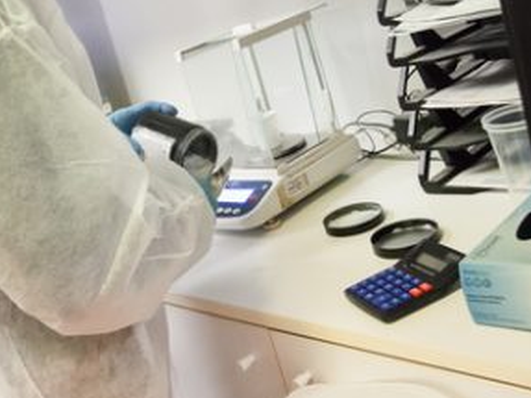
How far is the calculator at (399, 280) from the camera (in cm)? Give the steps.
Endpoints: (362, 311), (461, 253)
True size ≈ 13.4 cm
Size in the image = √((461 - 362)² + (311 - 253)²) = 115 px
Focal length ≈ 670 px
Distance = focal length × true size / size in the image = 670 × 13.4 / 115 = 78.1 cm
